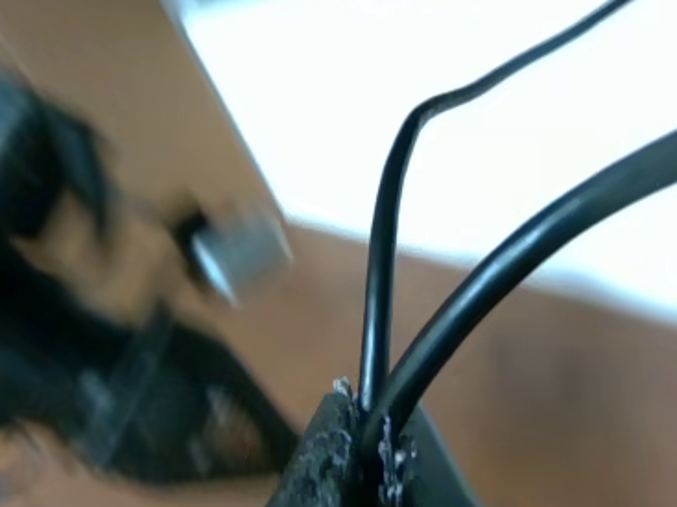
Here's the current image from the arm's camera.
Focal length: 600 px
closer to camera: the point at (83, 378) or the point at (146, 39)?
The point at (83, 378)
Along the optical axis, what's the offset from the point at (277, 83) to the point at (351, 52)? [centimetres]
-15.0 cm
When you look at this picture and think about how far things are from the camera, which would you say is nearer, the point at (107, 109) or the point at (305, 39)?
The point at (305, 39)
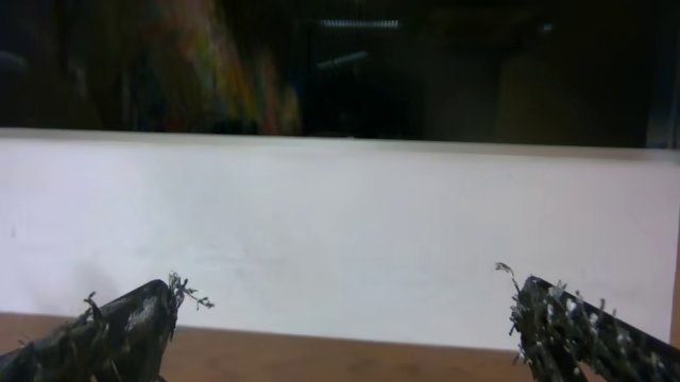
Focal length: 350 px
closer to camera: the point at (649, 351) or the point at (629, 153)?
The point at (649, 351)
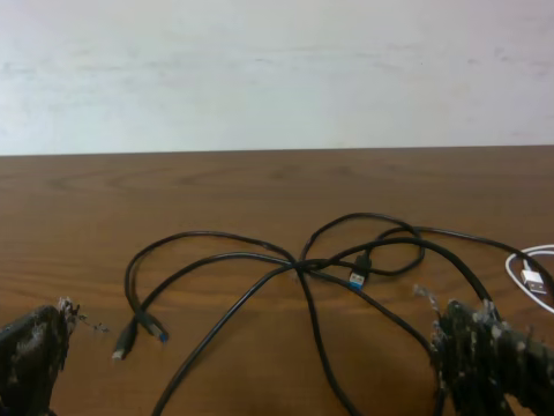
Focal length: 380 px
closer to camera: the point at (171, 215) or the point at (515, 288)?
The point at (515, 288)
